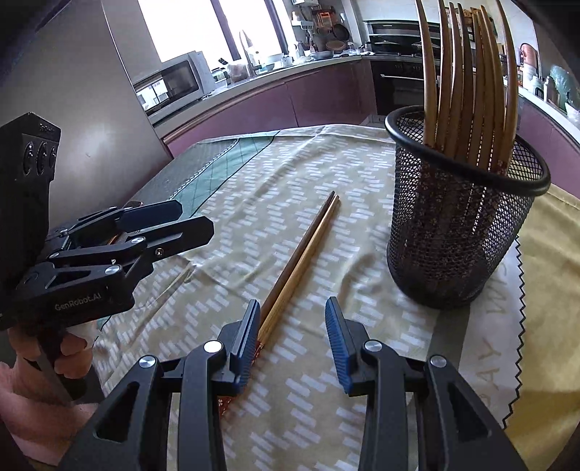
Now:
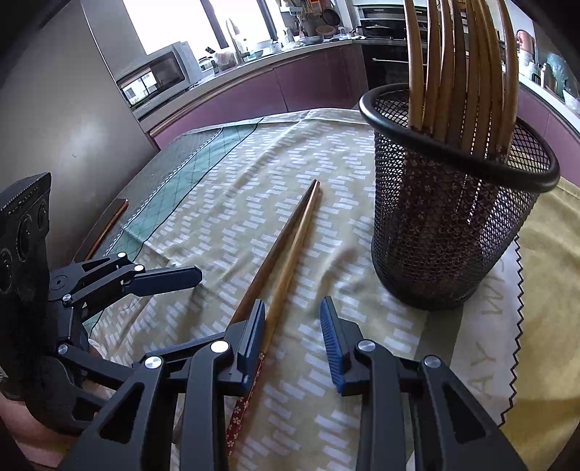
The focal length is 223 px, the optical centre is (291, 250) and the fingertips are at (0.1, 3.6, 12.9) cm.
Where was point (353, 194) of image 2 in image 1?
[369, 205]
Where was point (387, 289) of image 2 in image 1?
[402, 290]
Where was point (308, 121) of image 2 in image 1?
[323, 136]
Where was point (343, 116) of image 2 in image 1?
[357, 132]
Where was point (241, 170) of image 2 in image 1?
[260, 179]
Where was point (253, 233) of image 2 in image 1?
[274, 239]
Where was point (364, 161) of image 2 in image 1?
[378, 175]
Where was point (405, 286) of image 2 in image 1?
[420, 285]
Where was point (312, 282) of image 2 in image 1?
[332, 283]
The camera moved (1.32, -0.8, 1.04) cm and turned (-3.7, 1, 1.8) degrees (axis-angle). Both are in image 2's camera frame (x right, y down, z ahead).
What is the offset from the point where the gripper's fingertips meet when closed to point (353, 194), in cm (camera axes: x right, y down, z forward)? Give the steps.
In image 1: (369, 205)
Lens distortion: too large to triangulate
Estimated depth: about 17.6 cm
Right of the camera: about 5.2 cm
Down from the camera: about -4.7 cm
Offset = (right, down, depth) - fingertips = (5.2, -4.7, 17.6) - (0.1, 3.6, 12.9) = (5.1, -8.3, 4.7) cm
Would closing now pinch that exact spot? no
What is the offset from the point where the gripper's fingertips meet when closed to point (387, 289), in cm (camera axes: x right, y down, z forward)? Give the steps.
In image 1: (402, 290)
Lens distortion: large, but it has little effect on this depth
Corrected for the turn = (402, 290) rotated by (3.7, -1, -1.8) degrees = (397, 272)
Shift in y = 272 - 289 = -17 px
Pixels from centre = 272 - 250 = 22 px
Depth = (focal length * move down - pixels from centre * move ahead) / shift = (223 * (-0.8) - 22 * 1.04) / (-17) = (-178.4 - 22.88) / (-17) = -201.28 / (-17) = 11.8 cm
Right of the camera: about 5.5 cm
Down from the camera: about 2.2 cm
Offset = (right, down, depth) - fingertips = (5.5, 2.2, 11.8) - (0.1, 3.6, 12.9) = (5.4, -1.4, -1.1) cm
Would closing now pinch that exact spot? no
